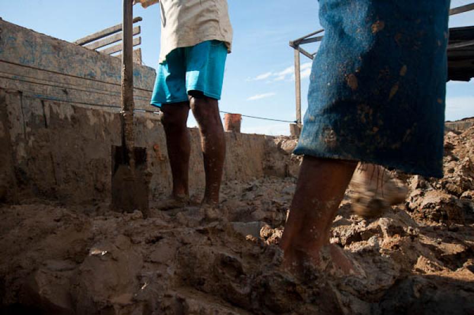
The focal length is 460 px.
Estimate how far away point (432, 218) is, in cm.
244.5
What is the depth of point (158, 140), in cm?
326.9
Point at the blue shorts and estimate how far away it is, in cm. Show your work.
Pixel: (191, 73)
Endpoints: (151, 96), (227, 51)
Size in the image = sqrt((227 - 151)**2 + (96 - 51)**2) = 88 px
Physical size ~ 46.0 cm
Distance = focal length * physical size / size in the image = 460 * 46.0 / 88 = 240.5 cm
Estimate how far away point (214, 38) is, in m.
2.385
